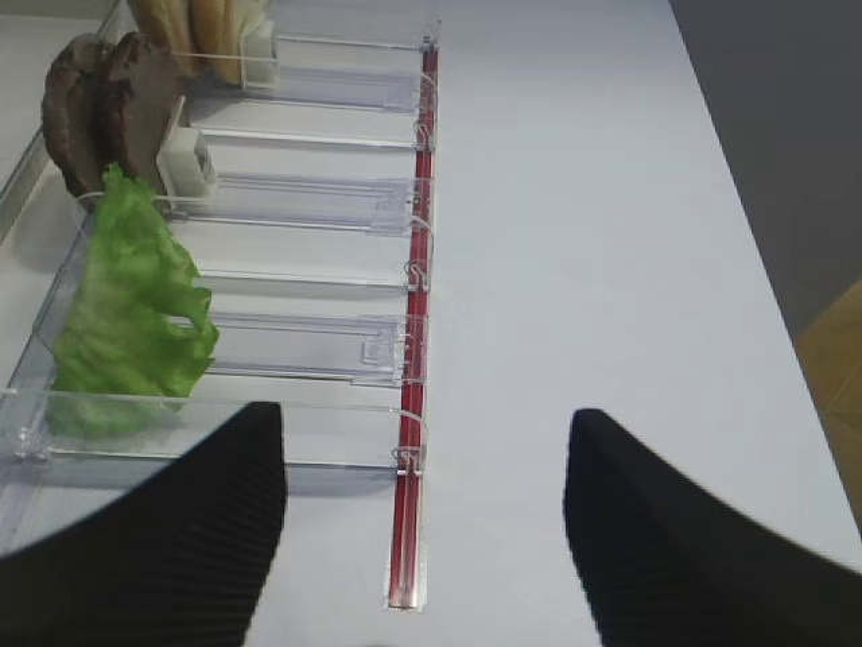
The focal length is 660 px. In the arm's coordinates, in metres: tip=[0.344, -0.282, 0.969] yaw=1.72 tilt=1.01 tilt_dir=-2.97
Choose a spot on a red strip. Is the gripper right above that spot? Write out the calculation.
Red strip: at (415, 352)
Where the gripper would land: (445, 621)
Error right in the image ≈ -0.015 m
Error up in the image ≈ 0.125 m
Image right, in the arm's axes = (cos(yaw), sin(yaw)) = (cos(1.72), sin(1.72)) = (-0.149, 0.989)
Image up, in the arm's axes = (-sin(yaw), cos(yaw)) = (-0.989, -0.149)
Move = error right × image right + error up × image up = -0.015 × (-0.149, 0.989) + 0.125 × (-0.989, -0.149) = (-0.121, -0.033) m
Goal = tip + move = (0.344, -0.282) + (-0.121, -0.033) = (0.223, -0.315) m
Length of the move = √((-0.121)² + (-0.033)²) = 0.125 m
Lined up (within 0.02 m)? 0.125 ≥ 0.02, so no
